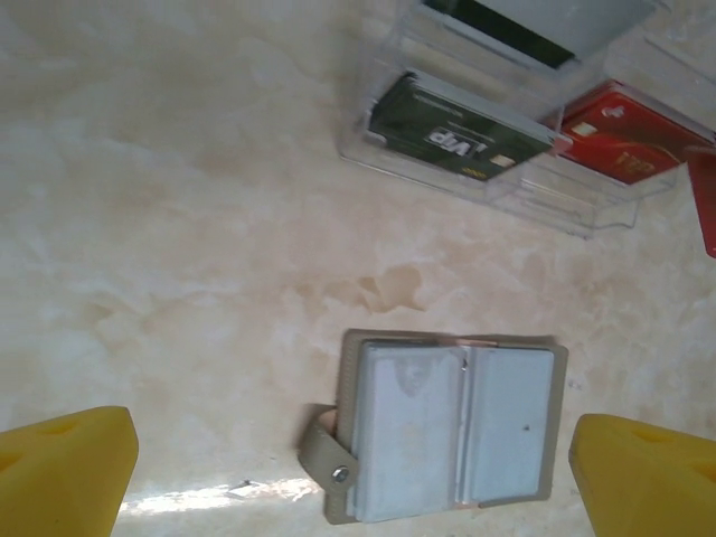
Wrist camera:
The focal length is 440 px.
Operator: Answer true or false: in the wrist camera view, the gripper is to the right of the reddish credit card at 699,157.
Robot: False.
Operator: Within the frame, could more equal-width items be lined up side by side to the right of the reddish credit card at 699,157 than to its left?
Robot: No.
